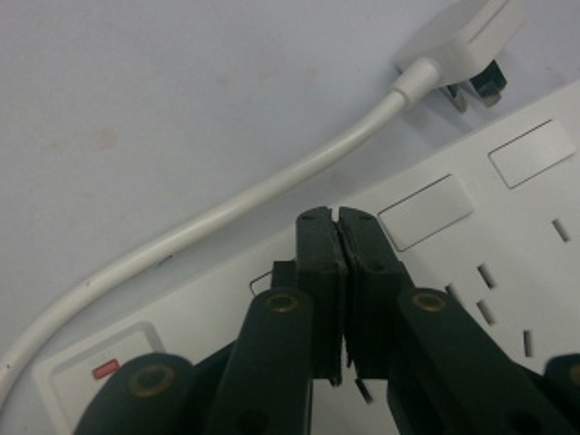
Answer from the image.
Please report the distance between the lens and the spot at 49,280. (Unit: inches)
Roughly 5.3 inches from the viewpoint.
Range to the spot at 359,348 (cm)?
Around 7.6 centimetres.
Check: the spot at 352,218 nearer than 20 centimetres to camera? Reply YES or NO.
YES
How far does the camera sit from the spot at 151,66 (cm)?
The depth is 15.1 centimetres.
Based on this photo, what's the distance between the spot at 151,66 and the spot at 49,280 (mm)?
My estimate is 86 millimetres.
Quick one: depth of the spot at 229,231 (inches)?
Looks like 5.6 inches.
